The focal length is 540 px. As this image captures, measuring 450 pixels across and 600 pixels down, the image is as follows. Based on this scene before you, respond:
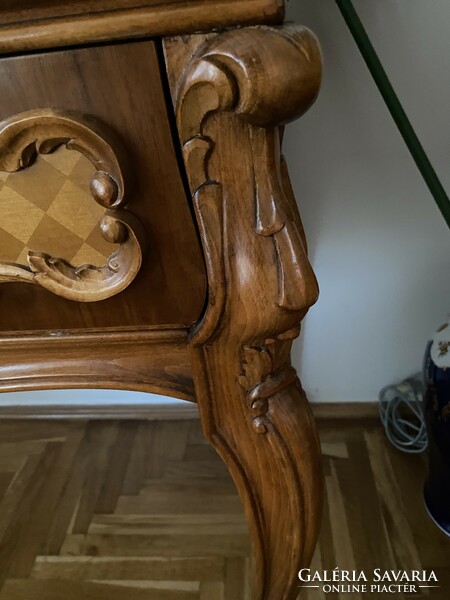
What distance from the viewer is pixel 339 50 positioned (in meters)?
0.82

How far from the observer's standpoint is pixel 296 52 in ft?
1.00

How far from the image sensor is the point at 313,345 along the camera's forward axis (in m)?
1.09

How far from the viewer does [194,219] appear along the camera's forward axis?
37 centimetres

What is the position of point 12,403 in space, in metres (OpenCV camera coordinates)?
(-0.48, 0.23, 1.23)

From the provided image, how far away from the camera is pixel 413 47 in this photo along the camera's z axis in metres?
0.82

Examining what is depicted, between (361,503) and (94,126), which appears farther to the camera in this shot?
(361,503)

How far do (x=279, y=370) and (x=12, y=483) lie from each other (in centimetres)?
84

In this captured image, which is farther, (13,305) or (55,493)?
(55,493)

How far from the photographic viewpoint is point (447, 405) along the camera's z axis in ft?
2.60

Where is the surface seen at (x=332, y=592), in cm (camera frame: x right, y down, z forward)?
(16, 44, 82)

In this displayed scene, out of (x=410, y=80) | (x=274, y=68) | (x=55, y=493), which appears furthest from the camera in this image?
(x=55, y=493)

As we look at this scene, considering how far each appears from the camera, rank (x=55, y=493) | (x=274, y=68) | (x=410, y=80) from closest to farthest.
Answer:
(x=274, y=68) → (x=410, y=80) → (x=55, y=493)

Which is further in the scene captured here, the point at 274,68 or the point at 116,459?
the point at 116,459

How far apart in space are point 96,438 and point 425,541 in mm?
669

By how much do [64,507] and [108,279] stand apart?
2.49 feet

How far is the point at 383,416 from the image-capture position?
1.10m

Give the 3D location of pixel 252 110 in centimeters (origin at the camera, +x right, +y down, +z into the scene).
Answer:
(2, -11, 31)

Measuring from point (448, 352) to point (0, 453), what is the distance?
36.0 inches

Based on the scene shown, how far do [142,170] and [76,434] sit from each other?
0.95 meters

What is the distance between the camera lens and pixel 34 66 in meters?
0.32

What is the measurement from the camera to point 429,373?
0.82 meters

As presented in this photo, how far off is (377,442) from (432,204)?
18.8 inches
